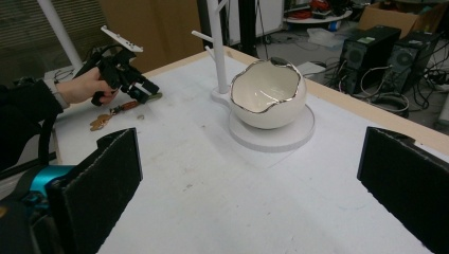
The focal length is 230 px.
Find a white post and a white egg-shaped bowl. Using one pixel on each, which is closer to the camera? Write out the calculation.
White post: pixel (52, 16), depth ≈ 168.3 cm
White egg-shaped bowl: pixel (268, 90), depth ≈ 44.0 cm
Comparison: 44.0 < 168.3
Closer: white egg-shaped bowl
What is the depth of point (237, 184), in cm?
35.2
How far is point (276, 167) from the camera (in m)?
0.37
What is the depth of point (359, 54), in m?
1.43
